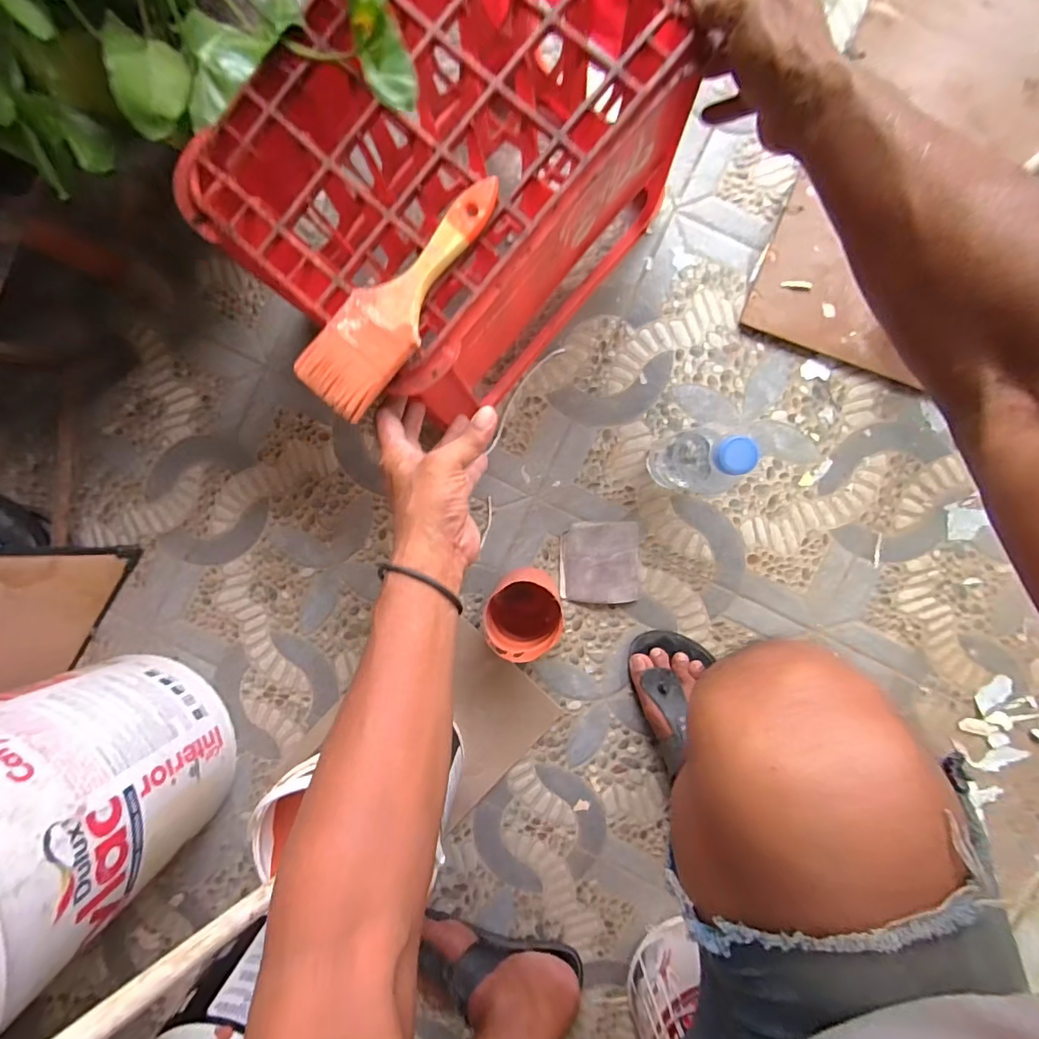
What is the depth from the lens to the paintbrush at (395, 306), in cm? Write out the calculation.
Opposite edges: (497, 179), (316, 396)
Real span across the view: about 21.6 cm
Span in the image = sqrt((497 - 316)^2 + (396 - 179)^2) = 283 px
Focal length: about 490 px
Distance from the camera = focal length * real span / span in the image = 490 * 21.6 / 283 = 37.4 cm
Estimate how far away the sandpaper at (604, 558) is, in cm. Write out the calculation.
Opposite edges: (601, 522), (600, 605)
Real span across the view: about 10.7 cm
Span in the image = sqrt((601 - 600)^2 + (605 - 522)^2) = 83 px
Distance from the camera = focal length * real span / span in the image = 490 * 10.7 / 83 = 63.2 cm
